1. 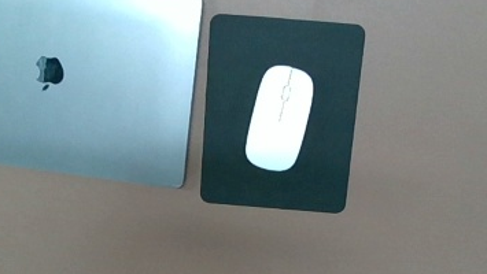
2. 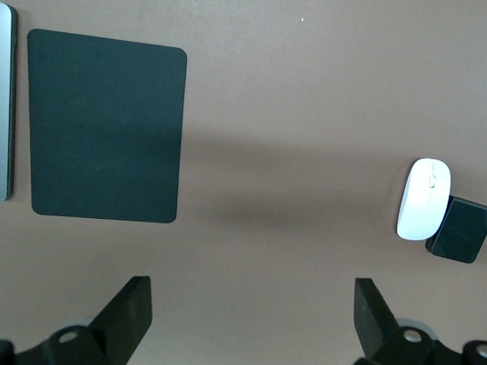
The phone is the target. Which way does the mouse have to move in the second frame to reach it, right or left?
left

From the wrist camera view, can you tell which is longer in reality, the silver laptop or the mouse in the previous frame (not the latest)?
the silver laptop

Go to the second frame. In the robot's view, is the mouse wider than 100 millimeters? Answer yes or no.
no

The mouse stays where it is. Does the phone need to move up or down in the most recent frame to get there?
down

